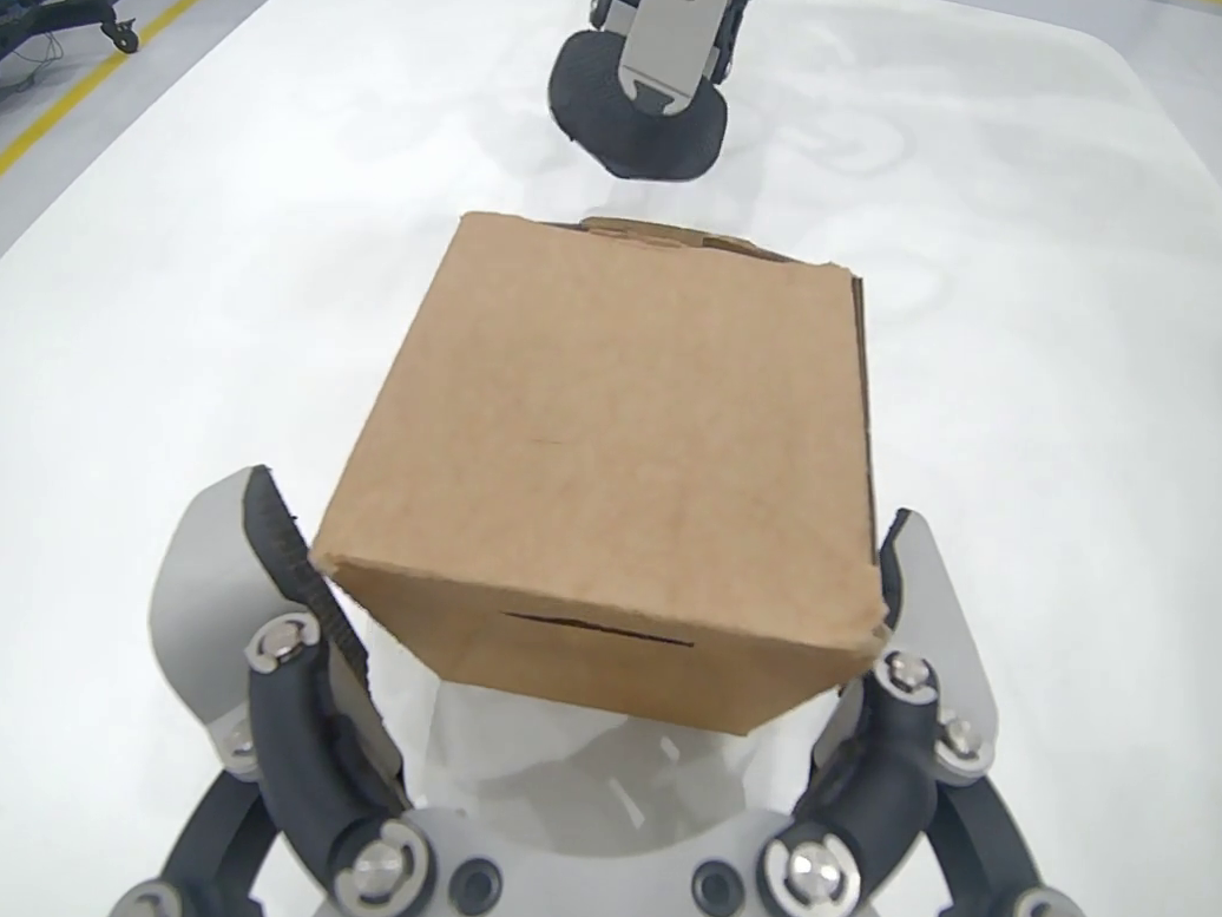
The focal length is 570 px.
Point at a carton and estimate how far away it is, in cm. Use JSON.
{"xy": [608, 482], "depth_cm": 8.4}
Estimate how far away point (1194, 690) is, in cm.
15.1
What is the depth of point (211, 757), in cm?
13.5
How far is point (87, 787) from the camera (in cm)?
13.0
